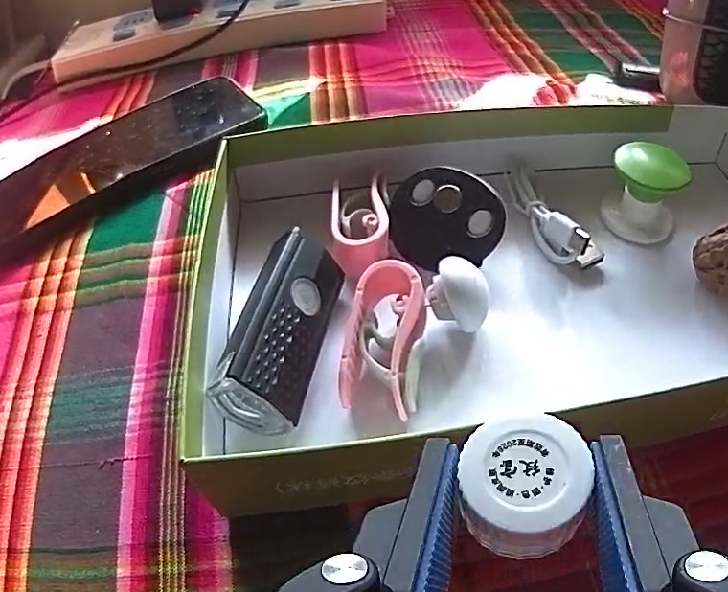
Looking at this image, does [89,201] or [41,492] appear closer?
[41,492]

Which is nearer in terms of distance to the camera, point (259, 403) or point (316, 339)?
point (259, 403)

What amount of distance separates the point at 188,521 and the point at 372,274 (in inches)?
3.78

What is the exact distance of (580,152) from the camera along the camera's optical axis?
249 millimetres

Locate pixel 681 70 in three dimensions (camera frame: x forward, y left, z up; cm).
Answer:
(27.3, -16.7, 12.7)

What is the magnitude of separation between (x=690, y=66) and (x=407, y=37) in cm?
19.2

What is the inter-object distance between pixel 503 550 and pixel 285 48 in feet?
1.179

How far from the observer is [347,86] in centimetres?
32.8

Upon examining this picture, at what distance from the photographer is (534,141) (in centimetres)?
24.4

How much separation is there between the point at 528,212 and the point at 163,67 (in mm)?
293

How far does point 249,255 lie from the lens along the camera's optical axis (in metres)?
0.234

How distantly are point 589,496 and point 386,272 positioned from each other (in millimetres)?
105

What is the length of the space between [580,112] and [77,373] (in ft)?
0.760

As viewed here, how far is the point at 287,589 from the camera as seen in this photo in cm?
7.7

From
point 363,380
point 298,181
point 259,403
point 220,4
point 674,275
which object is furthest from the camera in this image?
point 220,4

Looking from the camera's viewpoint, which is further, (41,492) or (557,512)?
(41,492)

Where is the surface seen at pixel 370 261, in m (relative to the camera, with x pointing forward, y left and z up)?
(0.213, -0.002, 0.012)

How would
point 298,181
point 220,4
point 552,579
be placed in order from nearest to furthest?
point 552,579, point 298,181, point 220,4

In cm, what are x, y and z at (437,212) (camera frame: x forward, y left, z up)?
(21.5, -2.7, 3.1)

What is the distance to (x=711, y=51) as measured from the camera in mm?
254

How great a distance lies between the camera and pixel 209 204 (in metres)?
0.203

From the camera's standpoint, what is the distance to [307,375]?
0.179 m

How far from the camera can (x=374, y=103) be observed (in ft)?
1.013
